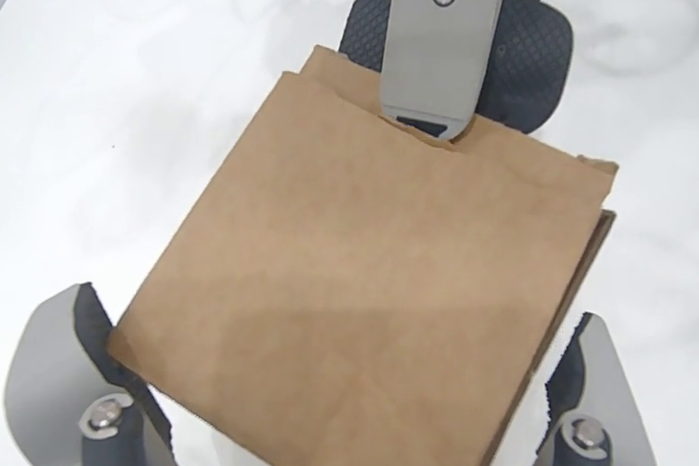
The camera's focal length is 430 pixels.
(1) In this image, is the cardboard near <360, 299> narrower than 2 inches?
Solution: no
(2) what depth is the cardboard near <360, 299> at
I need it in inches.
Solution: 3.4 inches.
